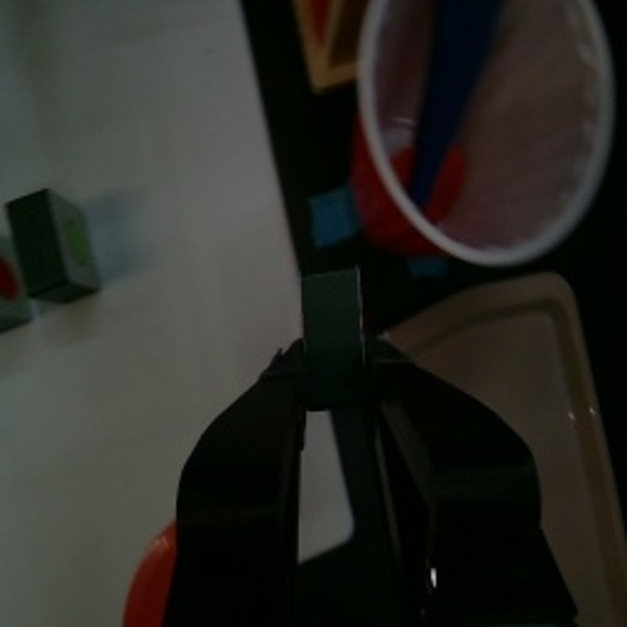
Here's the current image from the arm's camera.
distance from the point near (488, 111) to pixel (214, 121)? (Unit: inches) A rough figure will do.
~6 inches
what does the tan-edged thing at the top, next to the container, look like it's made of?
it looks like it's made of wood.
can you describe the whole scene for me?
it's a dim, slightly blurry view looking down past a black gripper that has a small block between its fingers. the left side is a pale surface with a couple of blocks on it, and the right side is a dark surface with a white-rimmed container and a beige tray.
depth of pixel (45, 319)
(Unit: inches) A rough figure will do.
~8 inches
The point near (488, 111) is it farther from camera than pixel (285, 331)? True or false?
False
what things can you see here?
a black gripper holding a dark green block, a couple more blocks on a white surface, a white-rimmed container with something blue and red in it, a beige tray, bits of blue tape, part of a wooden item and something round and orange.
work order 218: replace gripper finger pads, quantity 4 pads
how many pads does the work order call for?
4 pads
